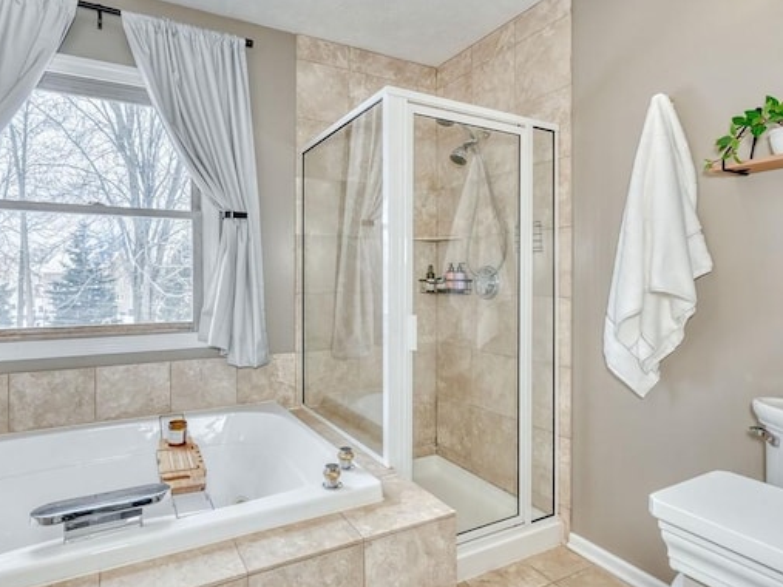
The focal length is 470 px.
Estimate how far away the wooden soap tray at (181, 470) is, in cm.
187.7
